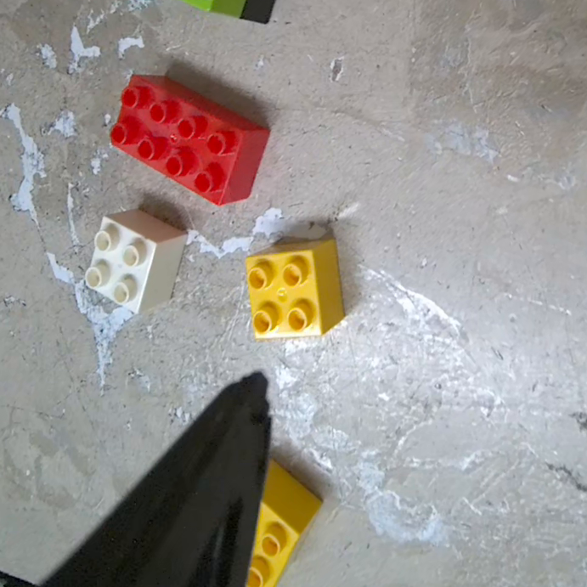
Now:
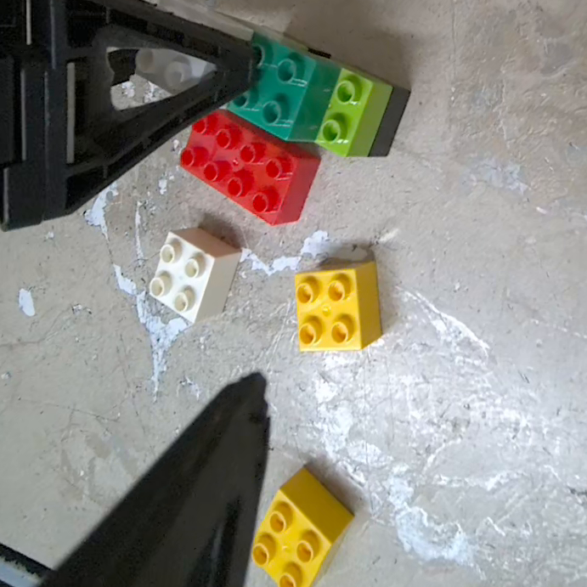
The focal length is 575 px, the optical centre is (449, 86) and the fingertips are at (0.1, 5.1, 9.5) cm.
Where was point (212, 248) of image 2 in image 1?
[154, 232]
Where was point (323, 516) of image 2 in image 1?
[289, 505]
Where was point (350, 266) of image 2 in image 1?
[307, 246]
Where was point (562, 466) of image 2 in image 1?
[540, 443]
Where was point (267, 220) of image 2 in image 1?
[213, 200]
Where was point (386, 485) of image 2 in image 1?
[356, 470]
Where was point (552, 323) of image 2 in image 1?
[526, 296]
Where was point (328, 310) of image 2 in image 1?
[284, 295]
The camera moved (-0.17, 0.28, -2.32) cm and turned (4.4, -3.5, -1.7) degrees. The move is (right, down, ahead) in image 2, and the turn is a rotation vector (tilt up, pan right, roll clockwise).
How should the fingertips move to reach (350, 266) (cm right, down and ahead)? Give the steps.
Same point in image 1: (307, 246)
Lens distortion: small, but non-square pixels can throw off triangulation
Depth by eye ≈ 26.0 cm
Right of the camera ≈ -4.5 cm
Down from the camera ≈ 7.6 cm
From the fingertips = (right, down, depth) - fingertips = (-4.5, 7.6, 26.0) - (0.1, 5.1, 9.5) = (-4.6, 2.5, 16.5) cm
Between the fingers? no
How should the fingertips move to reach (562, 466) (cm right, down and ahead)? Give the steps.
Same point in image 1: (540, 443)
Lens distortion: small
Corrected for the turn = (540, 443) rotated by (-4.4, 3.5, 1.7) degrees = (570, 515)
Shift in y = 515 - 466 = 49 px
Pixels from centre = 515 - 86 = 429 px
Depth = (focal length · move down - pixels from centre · move ahead) / shift = (575 · 0.28 - 429 · (-2.32)) / 49 = (161 - (-995.28)) / 49 = 1156.28 / 49 = 23.6 cm
Right of the camera ≈ 4.7 cm
Down from the camera ≈ 14.5 cm
From the fingertips = (right, down, depth) - fingertips = (4.7, 14.5, 23.6) - (0.1, 5.1, 9.5) = (4.6, 9.4, 14.1) cm
Between the fingers? no
